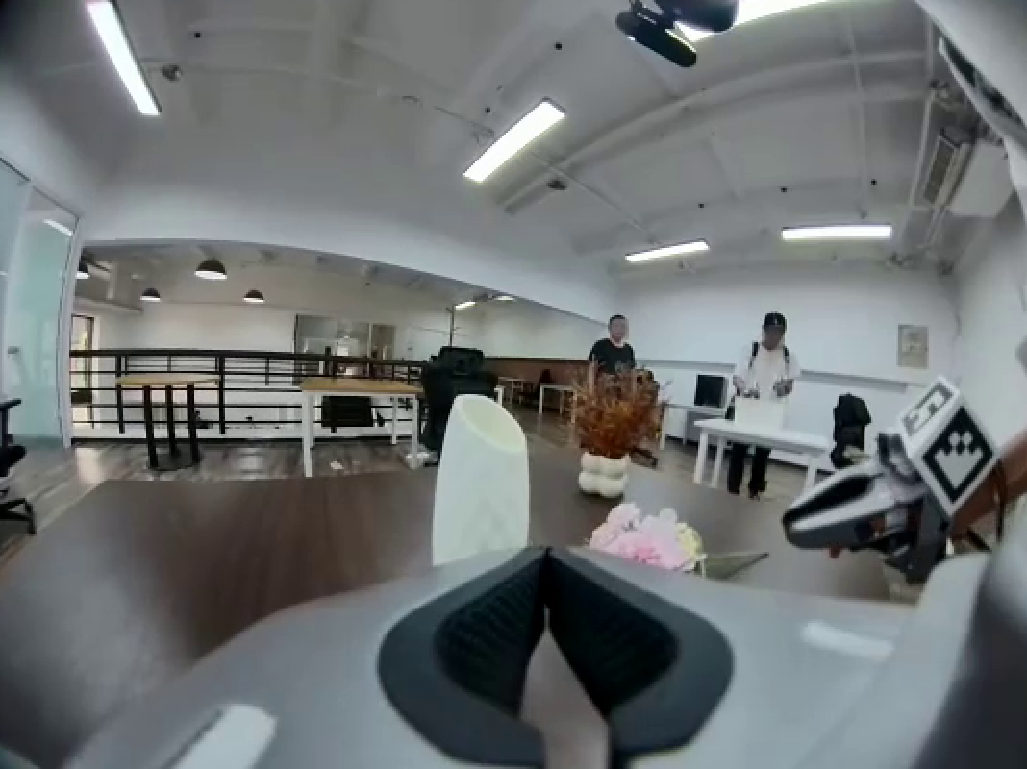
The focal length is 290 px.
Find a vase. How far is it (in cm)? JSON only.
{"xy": [483, 479], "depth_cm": 18.1}
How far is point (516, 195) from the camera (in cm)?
328.1
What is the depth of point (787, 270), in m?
3.247
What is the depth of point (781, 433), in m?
1.595
